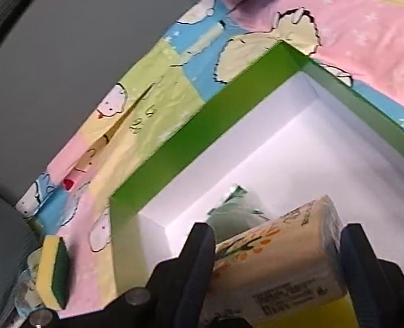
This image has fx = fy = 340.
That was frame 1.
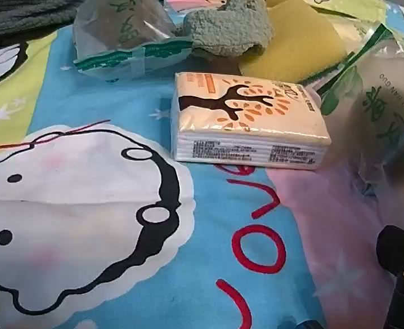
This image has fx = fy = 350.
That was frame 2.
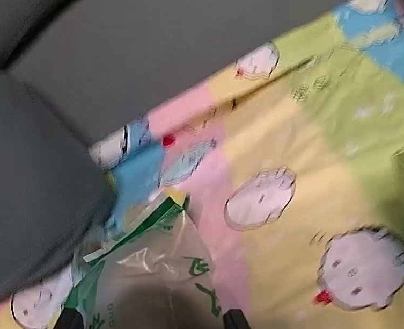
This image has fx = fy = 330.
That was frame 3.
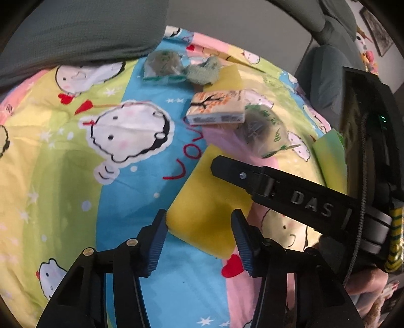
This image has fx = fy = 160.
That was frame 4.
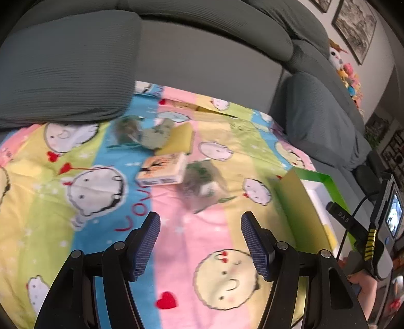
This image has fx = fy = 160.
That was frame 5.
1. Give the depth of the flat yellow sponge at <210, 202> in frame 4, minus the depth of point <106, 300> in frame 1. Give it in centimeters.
-22.3 centimeters.
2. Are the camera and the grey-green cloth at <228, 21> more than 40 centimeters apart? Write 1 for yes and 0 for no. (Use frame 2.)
0
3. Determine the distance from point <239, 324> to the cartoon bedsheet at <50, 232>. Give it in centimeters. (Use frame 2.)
7.6 centimeters.
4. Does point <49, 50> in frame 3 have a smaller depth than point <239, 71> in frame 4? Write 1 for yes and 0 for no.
0
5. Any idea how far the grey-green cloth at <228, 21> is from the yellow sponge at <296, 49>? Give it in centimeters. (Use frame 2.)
4.1 centimeters.
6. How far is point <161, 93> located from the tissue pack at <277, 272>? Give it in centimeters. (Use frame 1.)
46.5 centimeters.
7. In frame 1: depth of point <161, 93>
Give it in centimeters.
53.7 centimeters.
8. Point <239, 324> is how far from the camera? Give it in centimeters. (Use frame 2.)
10.5 centimeters.
